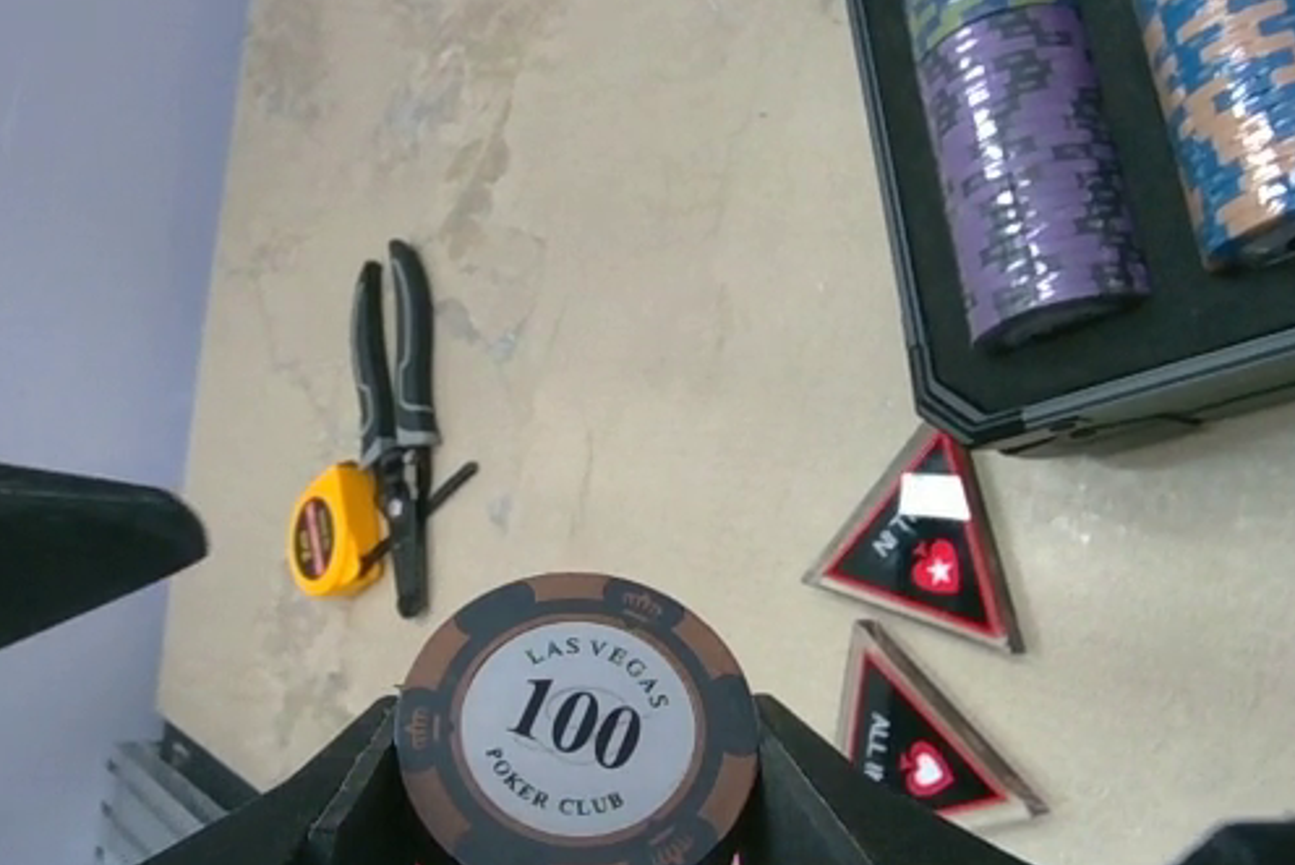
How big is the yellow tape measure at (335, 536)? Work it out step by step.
Physical size ≈ 6.1 cm
Edges: (335, 466), (335, 594)
Size in the image = 594 - 466 = 128 px
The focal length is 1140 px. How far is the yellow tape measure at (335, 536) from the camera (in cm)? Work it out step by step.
Distance from the camera = focal length · physical size / size in the image = 1140 · 6.1 / 128 = 54.3 cm
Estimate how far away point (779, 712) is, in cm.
12.9
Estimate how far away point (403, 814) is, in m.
0.101
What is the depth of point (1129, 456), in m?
0.282
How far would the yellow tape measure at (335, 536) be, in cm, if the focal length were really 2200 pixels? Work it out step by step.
Distance from the camera = focal length · physical size / size in the image = 2200 · 6.1 / 128 = 104.8 cm
